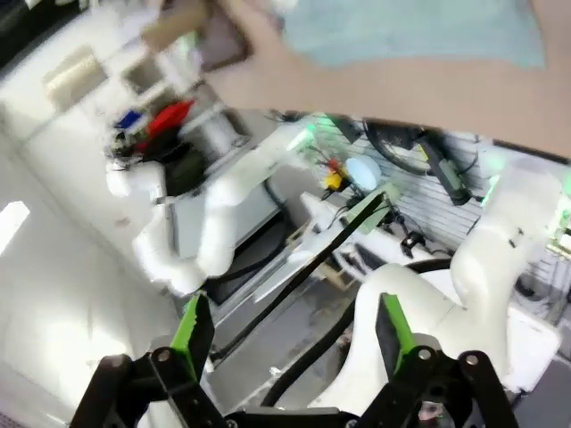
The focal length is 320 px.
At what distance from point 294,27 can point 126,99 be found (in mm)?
3872

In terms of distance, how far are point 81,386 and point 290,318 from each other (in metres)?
2.56

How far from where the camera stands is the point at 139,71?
11.432ft

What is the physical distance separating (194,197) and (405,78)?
14.271 feet

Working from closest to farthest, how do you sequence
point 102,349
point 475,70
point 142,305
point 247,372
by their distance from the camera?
point 475,70 < point 102,349 < point 247,372 < point 142,305

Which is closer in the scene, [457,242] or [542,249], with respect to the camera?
[542,249]

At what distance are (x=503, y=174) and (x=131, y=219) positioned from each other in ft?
14.36

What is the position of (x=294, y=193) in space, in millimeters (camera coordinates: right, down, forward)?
(75, -384, 4506)

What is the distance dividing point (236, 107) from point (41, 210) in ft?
9.80

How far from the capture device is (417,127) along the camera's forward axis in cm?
61.5

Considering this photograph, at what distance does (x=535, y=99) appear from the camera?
251 millimetres

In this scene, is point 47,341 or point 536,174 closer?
point 536,174

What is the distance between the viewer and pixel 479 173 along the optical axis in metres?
0.58

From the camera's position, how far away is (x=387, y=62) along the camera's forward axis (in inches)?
15.69

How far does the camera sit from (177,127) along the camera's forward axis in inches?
152.93

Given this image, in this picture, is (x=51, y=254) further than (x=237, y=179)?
Yes

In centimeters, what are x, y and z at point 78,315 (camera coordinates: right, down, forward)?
(-176.8, 78.5, 222.7)

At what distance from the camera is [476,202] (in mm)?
654

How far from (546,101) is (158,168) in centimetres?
110.5

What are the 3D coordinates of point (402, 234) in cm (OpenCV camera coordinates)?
(36.3, 4.3, 99.3)

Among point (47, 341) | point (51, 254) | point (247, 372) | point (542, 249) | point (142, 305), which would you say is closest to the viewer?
point (542, 249)

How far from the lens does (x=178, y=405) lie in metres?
0.08

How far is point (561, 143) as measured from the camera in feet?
0.83
